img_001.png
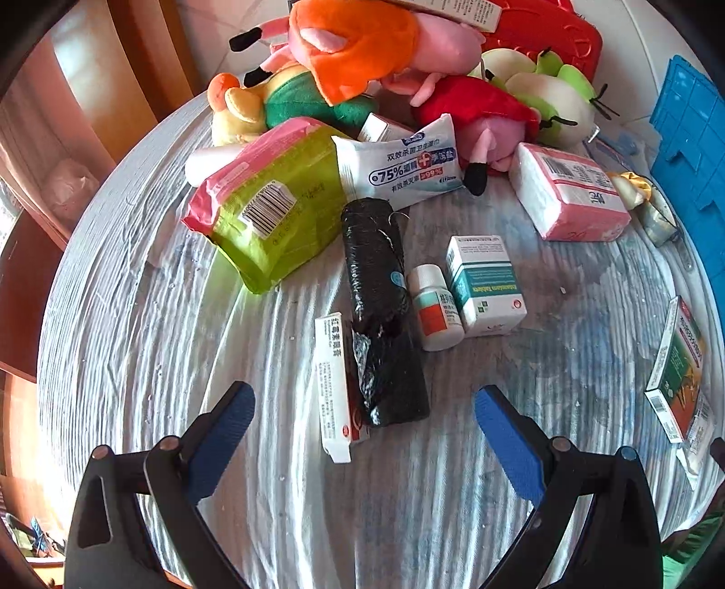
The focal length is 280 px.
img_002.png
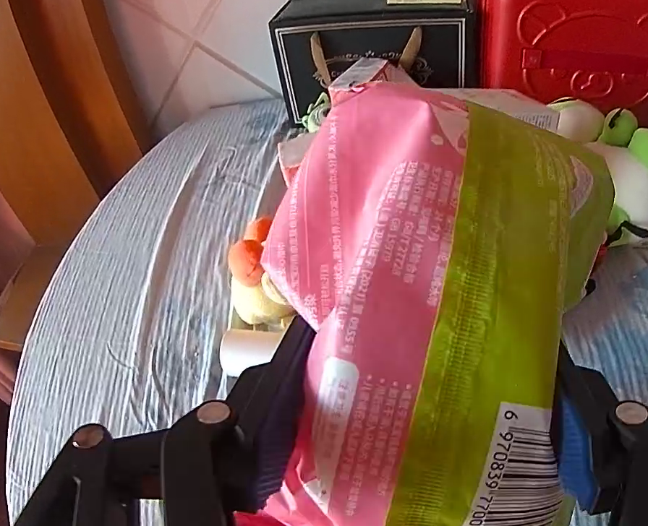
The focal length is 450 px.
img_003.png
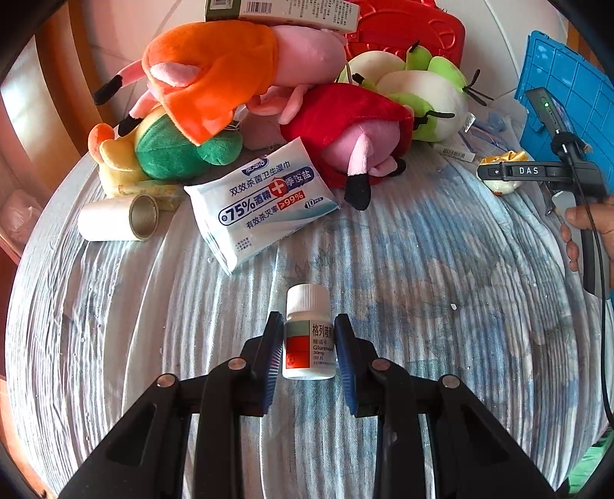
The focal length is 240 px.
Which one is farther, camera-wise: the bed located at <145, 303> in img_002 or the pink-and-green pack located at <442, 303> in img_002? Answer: the bed
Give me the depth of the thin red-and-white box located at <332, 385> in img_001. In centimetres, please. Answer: 13.1 centimetres
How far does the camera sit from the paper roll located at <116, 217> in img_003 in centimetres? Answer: 15.0 centimetres
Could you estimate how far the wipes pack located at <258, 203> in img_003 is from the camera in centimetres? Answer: 14.8 centimetres
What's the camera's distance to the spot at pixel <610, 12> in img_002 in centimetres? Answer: 36.7 centimetres
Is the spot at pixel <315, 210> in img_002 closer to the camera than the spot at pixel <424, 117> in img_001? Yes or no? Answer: yes
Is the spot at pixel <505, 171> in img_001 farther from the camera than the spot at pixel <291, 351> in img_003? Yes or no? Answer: yes
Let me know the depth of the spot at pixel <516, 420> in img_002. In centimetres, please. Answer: 7.7 centimetres
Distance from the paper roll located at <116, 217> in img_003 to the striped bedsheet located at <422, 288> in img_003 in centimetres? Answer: 24.8 centimetres
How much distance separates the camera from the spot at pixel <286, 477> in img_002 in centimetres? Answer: 8.4 centimetres
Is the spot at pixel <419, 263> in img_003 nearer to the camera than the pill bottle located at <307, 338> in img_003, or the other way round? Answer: the pill bottle located at <307, 338> in img_003
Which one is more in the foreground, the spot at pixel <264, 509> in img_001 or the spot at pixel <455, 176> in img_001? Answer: the spot at pixel <264, 509> in img_001
